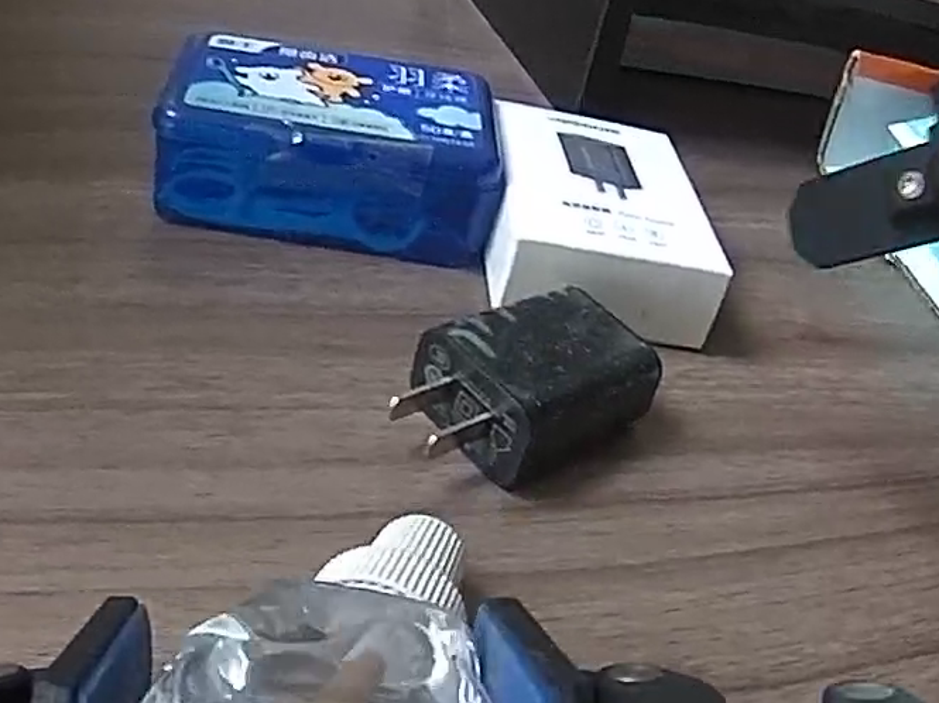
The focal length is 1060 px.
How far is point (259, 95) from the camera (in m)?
0.26
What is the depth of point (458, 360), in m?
0.22
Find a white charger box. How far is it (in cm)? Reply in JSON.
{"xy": [597, 211], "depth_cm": 25.6}
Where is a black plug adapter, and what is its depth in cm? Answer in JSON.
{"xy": [527, 383], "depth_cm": 20.9}
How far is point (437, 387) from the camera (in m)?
0.22
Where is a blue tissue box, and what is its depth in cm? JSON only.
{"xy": [284, 141], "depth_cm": 25.3}
